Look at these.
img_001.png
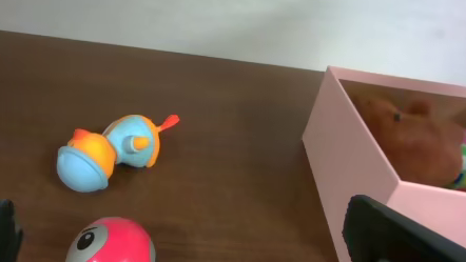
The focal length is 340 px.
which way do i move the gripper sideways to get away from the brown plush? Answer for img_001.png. left
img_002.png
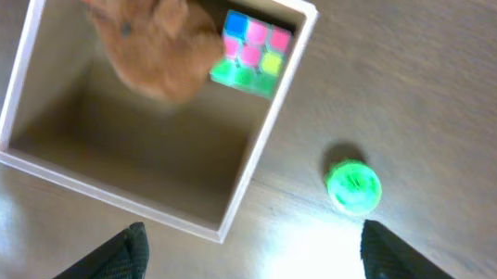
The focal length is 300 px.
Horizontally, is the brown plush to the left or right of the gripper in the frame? left
